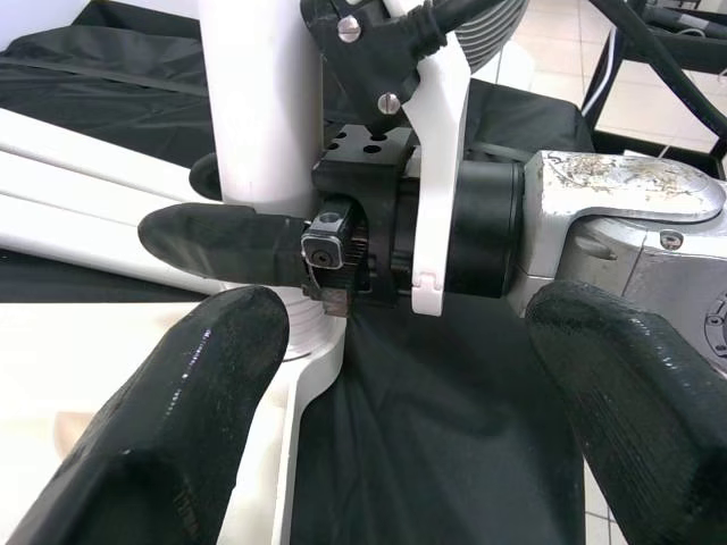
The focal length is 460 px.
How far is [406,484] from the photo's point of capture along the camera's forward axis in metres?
0.20

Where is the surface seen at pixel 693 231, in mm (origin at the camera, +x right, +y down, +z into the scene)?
(86, -11, 121)

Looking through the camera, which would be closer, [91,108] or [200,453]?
[200,453]

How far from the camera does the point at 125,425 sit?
0.06 metres

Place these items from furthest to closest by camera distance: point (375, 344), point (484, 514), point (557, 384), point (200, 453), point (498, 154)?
point (498, 154), point (375, 344), point (484, 514), point (557, 384), point (200, 453)

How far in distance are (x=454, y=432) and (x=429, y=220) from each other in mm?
123

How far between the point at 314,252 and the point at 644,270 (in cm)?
9.1

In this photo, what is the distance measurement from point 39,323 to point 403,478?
19.8 cm

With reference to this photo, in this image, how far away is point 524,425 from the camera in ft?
0.72

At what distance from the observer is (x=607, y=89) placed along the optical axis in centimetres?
67.3

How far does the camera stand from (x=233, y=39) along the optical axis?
0.13 metres

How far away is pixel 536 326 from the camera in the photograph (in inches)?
3.90

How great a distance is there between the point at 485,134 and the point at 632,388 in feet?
1.30

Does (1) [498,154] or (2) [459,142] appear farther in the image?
(1) [498,154]

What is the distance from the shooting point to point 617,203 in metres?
0.12

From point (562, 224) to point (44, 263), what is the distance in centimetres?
27.8

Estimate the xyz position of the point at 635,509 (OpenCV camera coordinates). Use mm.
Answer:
(39, 35, 67)

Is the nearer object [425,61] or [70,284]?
[425,61]

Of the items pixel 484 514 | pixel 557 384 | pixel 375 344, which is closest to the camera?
pixel 557 384

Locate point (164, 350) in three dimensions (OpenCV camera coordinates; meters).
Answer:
(-0.032, 0.012, 0.071)

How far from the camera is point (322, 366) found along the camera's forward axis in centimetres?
21.1

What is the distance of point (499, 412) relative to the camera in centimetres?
22.4

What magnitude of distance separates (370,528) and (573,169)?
15.3 centimetres
